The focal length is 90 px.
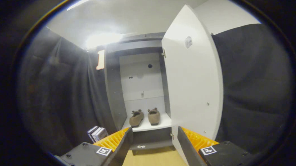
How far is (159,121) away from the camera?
54.1 cm

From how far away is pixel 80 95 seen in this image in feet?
2.658

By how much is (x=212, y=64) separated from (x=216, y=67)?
0.046ft

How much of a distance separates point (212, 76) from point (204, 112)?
120 millimetres

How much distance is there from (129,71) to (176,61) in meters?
0.498

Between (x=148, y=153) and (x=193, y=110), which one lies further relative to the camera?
(x=148, y=153)

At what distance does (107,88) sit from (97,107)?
26.85 inches

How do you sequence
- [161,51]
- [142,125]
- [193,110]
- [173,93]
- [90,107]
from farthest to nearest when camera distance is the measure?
[90,107] → [161,51] → [142,125] → [173,93] → [193,110]

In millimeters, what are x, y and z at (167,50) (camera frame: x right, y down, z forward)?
(98, -208, 465)

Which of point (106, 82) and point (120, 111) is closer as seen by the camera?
point (106, 82)

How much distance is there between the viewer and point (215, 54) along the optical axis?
155mm

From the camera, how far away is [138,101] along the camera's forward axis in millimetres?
774

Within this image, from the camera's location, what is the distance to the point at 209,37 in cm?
15.7

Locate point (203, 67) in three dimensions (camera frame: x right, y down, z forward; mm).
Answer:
(140, -50, 203)

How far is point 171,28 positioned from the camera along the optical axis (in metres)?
0.349

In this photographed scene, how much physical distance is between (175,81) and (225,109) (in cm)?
95.0

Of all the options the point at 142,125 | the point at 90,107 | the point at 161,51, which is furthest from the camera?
the point at 90,107

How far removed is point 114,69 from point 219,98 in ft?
2.069

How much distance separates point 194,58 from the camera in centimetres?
23.5

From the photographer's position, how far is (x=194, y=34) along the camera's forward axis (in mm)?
206

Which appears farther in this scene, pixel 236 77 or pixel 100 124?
pixel 100 124

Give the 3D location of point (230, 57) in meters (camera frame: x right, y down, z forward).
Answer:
(0.885, -0.371, 0.676)

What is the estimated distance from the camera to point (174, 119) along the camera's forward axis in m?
0.452
